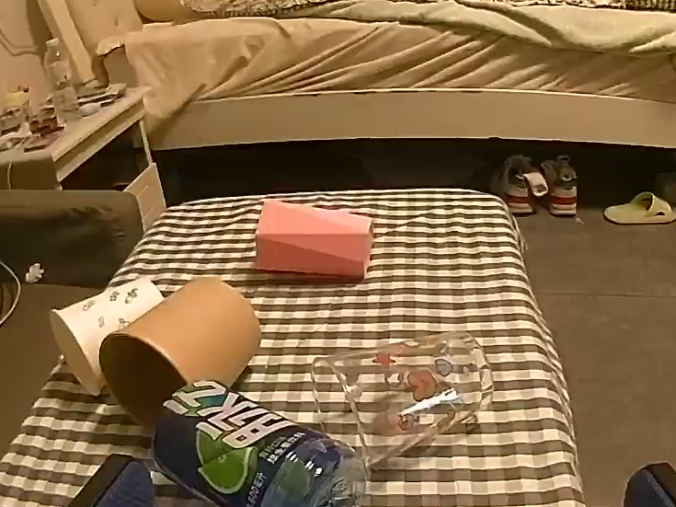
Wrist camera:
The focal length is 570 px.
If a lamp at the camera lit two equally pale objects, which would get more light, the pink cup at pixel (315, 237) or the brown paper cup at pixel (179, 351)?
The brown paper cup.

Seen from the camera, in which direction would pushing the pink cup at pixel (315, 237) sideways never bring it nearer to the brown paper cup at pixel (179, 351): right or left?
Right.

Assuming identical actual sizes, which would cover fewer pixels: the brown paper cup at pixel (179, 351) or the pink cup at pixel (315, 237)?
The pink cup.

A tool is carried from the pink cup at pixel (315, 237) straight over to the brown paper cup at pixel (179, 351). Does it head right or left in the picture?
Left.

If a scanner read this picture from top to bottom, which of the brown paper cup at pixel (179, 351) or the blue plastic bottle at pixel (259, 477) would get scanned last?
The blue plastic bottle.

